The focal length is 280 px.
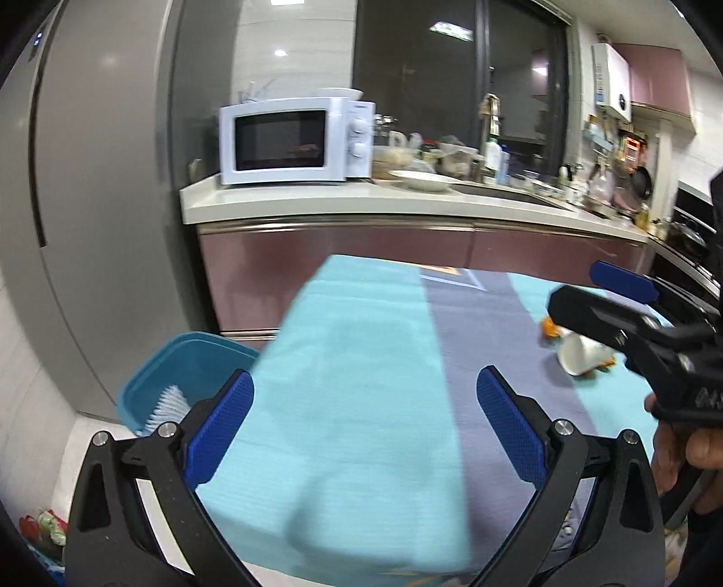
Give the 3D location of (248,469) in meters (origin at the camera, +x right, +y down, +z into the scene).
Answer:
(-0.093, 0.143, 0.176)

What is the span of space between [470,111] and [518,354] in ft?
4.58

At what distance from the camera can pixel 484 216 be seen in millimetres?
716

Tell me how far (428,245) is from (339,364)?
515 millimetres

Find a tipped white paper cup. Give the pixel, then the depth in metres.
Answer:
[580, 356], 0.253 metres

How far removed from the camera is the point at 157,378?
33.7 centimetres

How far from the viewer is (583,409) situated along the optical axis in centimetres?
22.4

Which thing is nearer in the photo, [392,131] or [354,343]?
[354,343]

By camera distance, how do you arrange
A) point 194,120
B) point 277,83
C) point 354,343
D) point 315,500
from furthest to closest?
point 277,83
point 194,120
point 354,343
point 315,500

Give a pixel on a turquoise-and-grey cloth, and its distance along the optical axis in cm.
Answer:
[478, 342], 33.0 cm

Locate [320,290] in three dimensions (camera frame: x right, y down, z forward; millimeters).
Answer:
(-66, -3, 418)

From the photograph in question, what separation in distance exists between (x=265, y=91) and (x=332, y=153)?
1.571ft

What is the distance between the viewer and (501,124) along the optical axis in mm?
1251

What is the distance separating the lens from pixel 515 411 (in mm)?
77

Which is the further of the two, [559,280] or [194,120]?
[559,280]

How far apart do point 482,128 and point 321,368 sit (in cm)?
137.6

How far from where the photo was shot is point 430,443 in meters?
0.21

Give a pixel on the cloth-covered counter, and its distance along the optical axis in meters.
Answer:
(361, 361), 0.297 meters

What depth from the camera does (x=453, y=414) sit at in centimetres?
23.8

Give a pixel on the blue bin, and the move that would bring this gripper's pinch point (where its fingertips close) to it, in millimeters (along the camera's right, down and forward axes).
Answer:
(180, 375), offset (-314, 107, 254)

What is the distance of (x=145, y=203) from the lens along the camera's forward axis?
44.8cm
